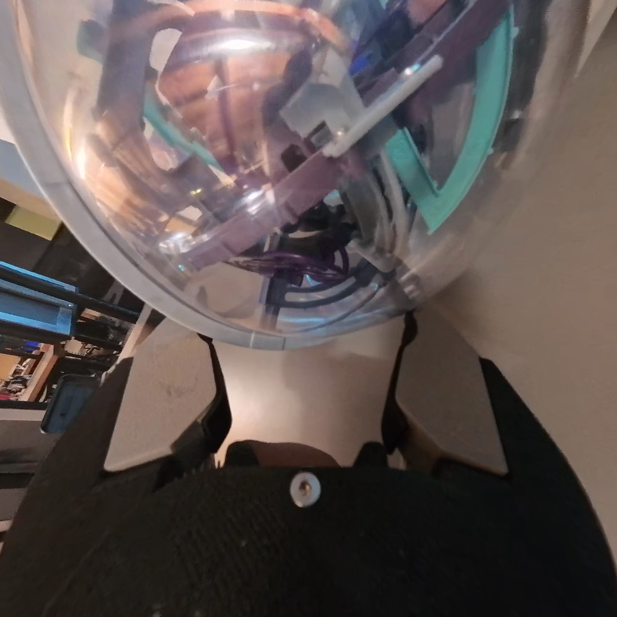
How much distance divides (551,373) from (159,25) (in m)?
0.16

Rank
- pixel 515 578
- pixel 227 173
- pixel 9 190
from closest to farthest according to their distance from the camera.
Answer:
pixel 515 578 → pixel 227 173 → pixel 9 190

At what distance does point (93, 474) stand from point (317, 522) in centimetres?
4.9

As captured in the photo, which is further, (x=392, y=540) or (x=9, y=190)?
(x=9, y=190)

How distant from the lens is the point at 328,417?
165mm

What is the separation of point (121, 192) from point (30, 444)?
0.76 metres

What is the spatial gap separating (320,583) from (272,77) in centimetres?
9.0

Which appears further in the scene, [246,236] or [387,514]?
[246,236]

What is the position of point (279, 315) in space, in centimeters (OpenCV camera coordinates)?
(-0.9, 0.2, 8.5)

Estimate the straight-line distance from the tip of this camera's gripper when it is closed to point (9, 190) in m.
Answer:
6.63

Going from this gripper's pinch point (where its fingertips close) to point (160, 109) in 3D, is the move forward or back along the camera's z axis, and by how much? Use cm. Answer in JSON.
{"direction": "back", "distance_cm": 9.6}

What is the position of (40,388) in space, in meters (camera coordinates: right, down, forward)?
(-1.750, 0.521, 1.688)

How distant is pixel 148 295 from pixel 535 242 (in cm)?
16.8

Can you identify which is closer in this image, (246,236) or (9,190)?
(246,236)

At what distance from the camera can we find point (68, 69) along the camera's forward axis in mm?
49

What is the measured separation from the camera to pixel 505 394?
7.3cm

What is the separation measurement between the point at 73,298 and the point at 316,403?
631mm

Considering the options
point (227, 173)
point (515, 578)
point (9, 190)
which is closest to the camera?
point (515, 578)

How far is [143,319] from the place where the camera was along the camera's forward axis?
0.52 metres

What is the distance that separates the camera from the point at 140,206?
0.06 m

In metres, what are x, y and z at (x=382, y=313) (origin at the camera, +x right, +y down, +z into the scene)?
(0.027, 0.002, 0.094)

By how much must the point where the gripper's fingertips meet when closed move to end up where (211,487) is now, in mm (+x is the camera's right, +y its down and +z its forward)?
(-18, 49, -102)

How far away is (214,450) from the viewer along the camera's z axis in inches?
2.87

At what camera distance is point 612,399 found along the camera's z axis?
93 mm

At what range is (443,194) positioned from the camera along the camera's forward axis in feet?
0.21

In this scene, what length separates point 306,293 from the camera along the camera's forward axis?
0.273 feet

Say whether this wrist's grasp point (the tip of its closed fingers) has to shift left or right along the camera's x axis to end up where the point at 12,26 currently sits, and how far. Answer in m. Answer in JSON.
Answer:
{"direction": "left", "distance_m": 0.048}
